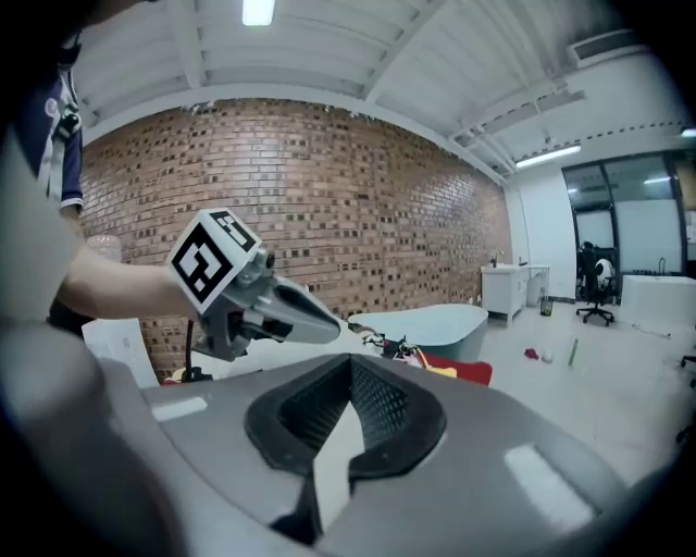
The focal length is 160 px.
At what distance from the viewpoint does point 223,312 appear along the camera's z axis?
13.1 centimetres

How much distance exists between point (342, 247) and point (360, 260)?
6.93 inches

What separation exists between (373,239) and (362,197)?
1.156ft

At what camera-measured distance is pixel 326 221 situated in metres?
1.128

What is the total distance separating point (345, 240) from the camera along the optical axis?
118.7 centimetres

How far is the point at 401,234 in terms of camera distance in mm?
1407

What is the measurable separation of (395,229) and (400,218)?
128mm

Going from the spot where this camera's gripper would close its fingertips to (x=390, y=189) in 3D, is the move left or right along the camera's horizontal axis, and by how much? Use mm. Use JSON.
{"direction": "right", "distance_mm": 362}

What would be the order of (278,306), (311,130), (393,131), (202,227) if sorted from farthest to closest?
(393,131)
(311,130)
(278,306)
(202,227)

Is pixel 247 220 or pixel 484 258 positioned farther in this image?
pixel 484 258

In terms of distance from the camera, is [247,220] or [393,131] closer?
[247,220]

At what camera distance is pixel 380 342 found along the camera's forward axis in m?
0.351

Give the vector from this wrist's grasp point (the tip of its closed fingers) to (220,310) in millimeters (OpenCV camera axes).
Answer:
(-117, -18, 23)

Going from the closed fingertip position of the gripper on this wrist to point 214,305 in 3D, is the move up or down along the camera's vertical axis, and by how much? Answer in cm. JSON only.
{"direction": "up", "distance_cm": 2.3}

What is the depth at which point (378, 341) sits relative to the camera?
0.352 metres

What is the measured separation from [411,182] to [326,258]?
116.0 centimetres

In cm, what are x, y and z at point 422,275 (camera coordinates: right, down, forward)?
(69.4, 2.6, 152.6)

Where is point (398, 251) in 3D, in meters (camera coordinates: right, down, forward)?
(0.413, -0.186, 1.392)

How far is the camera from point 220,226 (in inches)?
4.92

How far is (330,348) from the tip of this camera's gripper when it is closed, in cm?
21.5

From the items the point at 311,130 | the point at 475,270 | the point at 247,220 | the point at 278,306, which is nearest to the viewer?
the point at 278,306

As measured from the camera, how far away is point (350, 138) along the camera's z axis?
1.189 m

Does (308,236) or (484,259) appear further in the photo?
(484,259)

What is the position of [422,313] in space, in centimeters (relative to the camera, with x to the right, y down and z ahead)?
(67.5, 38.5, 146.0)

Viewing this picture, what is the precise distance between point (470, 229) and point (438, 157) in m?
1.044

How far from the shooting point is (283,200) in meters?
1.002

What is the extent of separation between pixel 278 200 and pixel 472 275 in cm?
243.0
